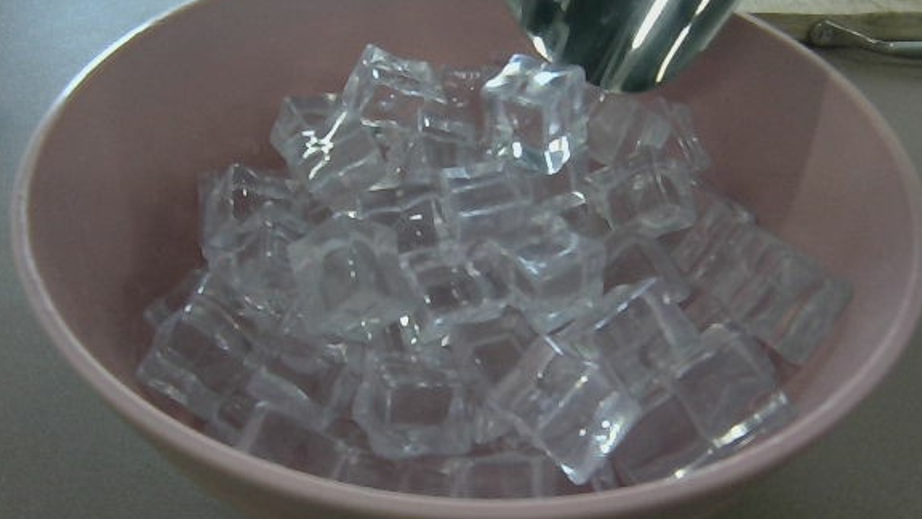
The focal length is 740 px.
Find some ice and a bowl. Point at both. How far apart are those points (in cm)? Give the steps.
Ice: pixel (537, 117), depth ≈ 20.6 cm
Bowl: pixel (178, 101), depth ≈ 21.7 cm
Gap in the image plane ≈ 10.3 cm
Depth gap = 21.7 − 20.6 = 1.1 cm
Total distance = √(gap in the image plane² + depth gap²) = √(10.3² + 1.1²) = 10.4 cm
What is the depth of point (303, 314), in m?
0.179
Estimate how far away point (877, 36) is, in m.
0.407
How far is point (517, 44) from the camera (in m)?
0.263
